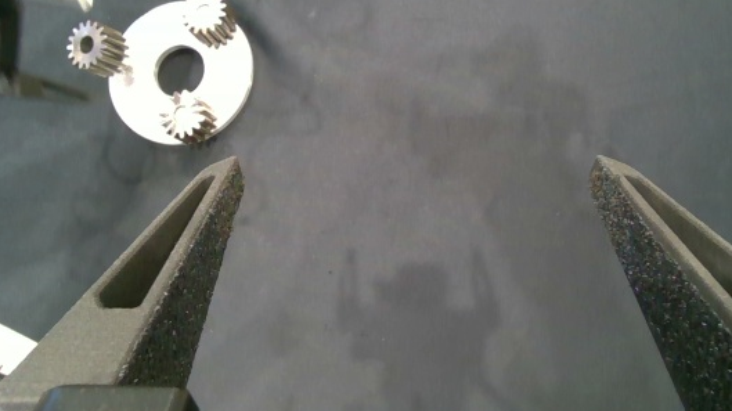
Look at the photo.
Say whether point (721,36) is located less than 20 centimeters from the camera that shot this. no
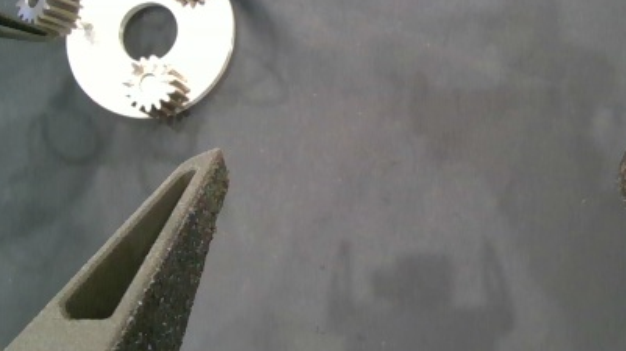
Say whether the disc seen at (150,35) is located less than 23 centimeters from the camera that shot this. no
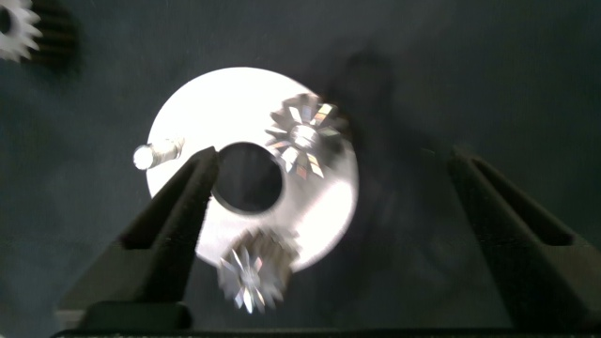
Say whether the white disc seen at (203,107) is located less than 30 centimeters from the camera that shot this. yes
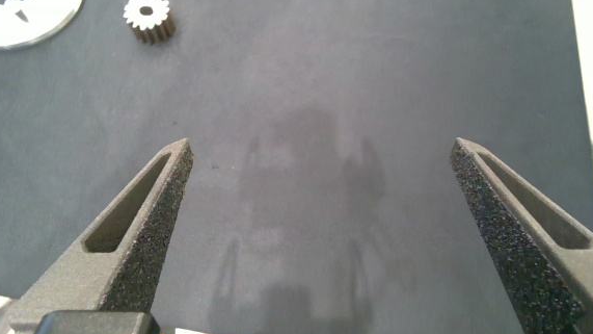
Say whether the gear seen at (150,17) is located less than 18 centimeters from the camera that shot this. no
